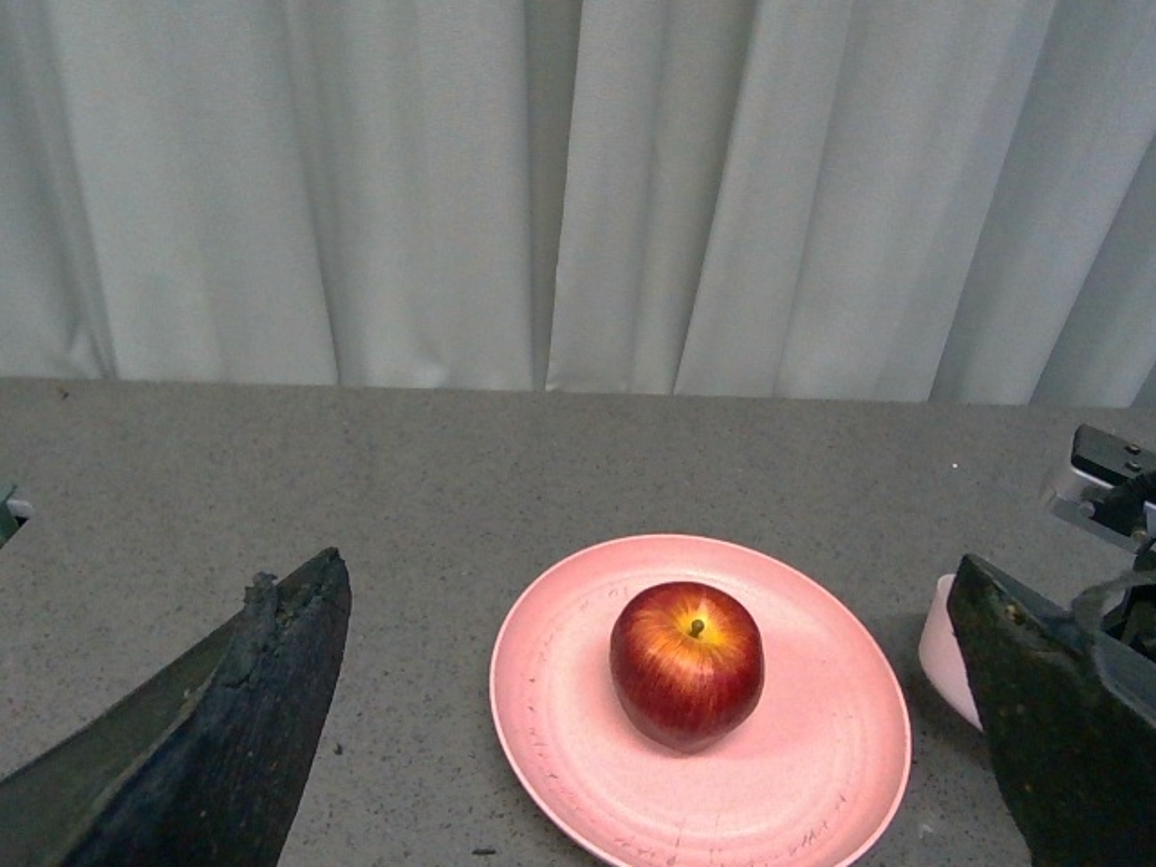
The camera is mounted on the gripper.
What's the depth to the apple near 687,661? roughly 35.2 cm
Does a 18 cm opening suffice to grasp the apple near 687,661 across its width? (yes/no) yes
